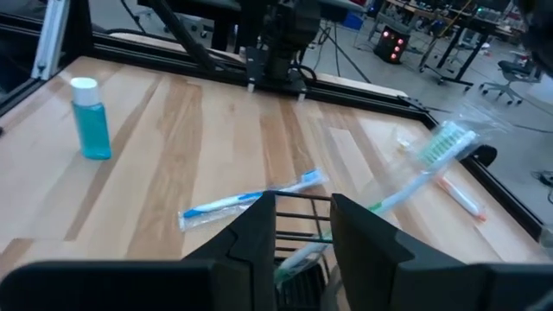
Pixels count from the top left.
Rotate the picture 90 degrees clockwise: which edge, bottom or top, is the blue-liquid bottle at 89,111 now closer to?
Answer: top
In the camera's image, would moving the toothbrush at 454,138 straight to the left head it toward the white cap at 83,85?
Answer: yes
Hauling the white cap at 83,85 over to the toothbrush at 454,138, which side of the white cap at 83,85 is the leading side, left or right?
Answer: right
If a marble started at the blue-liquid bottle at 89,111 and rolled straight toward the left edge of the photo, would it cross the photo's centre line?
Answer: no
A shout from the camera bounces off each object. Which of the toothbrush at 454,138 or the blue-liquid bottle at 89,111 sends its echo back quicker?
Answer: the toothbrush
